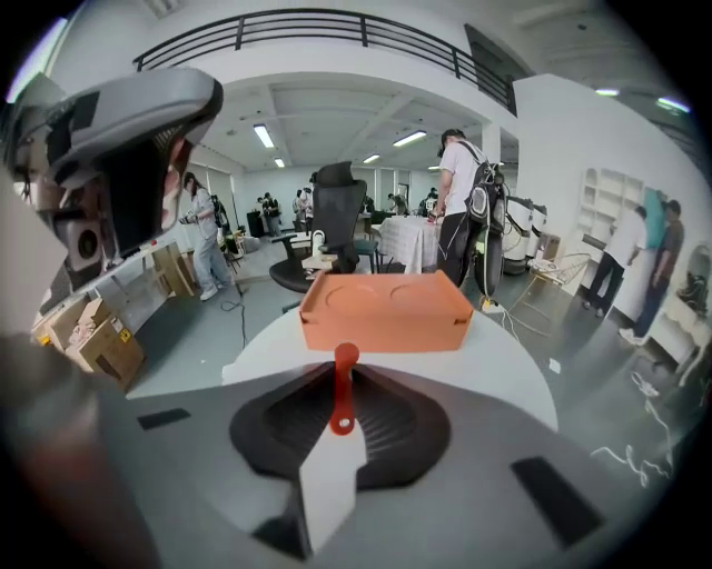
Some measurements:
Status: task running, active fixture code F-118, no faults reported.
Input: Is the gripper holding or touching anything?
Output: It seems to be holding a small tool with a red end and a pale, flat blade-like part.
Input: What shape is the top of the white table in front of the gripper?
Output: The tabletop looks round.
Input: Range to the spot at pixel (422, 293)? I need it in mm.
Output: ~263 mm.
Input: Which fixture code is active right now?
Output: F-118
Input: the spot at pixel (328, 230) vs the spot near (384, 313), which is further away
Output: The spot at pixel (328, 230).
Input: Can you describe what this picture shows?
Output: A fisheye view from a gripper shows an orange box on a white table in a large, bright room where several people are standing and working.
Input: Looking at this photo, would you say the spot at pixel (326, 136) is nearer to the camera than the spot at pixel (496, 343)?
Output: No.
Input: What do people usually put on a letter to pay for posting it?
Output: A postage stamp
